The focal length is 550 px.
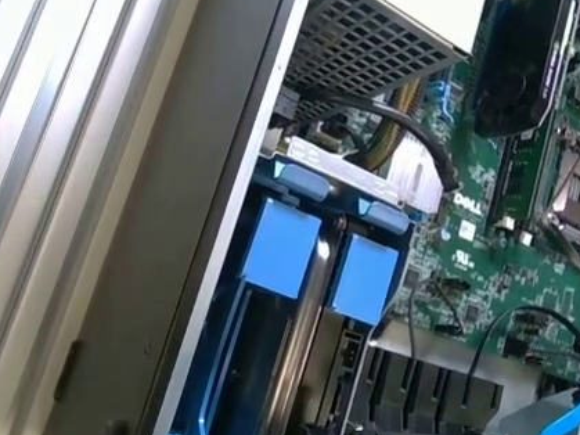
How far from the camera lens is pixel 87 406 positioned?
0.655 feet

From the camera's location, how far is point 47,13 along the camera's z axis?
292 mm

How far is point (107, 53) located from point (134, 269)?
0.492ft

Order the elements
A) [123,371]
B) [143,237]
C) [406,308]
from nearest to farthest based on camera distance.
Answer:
1. [123,371]
2. [143,237]
3. [406,308]

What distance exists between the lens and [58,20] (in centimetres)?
29.5

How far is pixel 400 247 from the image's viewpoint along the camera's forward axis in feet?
0.618

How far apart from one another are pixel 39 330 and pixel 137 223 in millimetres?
91

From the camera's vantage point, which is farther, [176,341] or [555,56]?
[555,56]

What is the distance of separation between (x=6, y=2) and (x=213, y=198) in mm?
212

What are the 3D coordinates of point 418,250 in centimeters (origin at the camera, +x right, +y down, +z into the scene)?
(8.6, 2.2, 36.1)

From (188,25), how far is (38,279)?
0.546ft

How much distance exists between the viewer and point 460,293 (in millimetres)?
375

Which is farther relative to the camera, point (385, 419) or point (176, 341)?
point (385, 419)

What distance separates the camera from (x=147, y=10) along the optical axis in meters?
0.315

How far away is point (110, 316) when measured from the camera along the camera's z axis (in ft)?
0.737

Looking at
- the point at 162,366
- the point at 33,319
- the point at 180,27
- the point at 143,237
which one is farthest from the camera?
the point at 180,27

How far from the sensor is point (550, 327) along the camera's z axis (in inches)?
16.23

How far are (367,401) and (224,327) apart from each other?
100 mm

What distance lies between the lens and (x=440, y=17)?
7.31 inches

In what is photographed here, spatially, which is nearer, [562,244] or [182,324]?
[182,324]

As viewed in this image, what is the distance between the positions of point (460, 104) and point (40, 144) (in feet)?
0.887

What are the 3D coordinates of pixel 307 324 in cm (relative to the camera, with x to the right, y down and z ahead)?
(0.6, 3.5, 17.6)

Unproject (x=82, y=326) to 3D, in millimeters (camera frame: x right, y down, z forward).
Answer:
(-110, 58, 288)
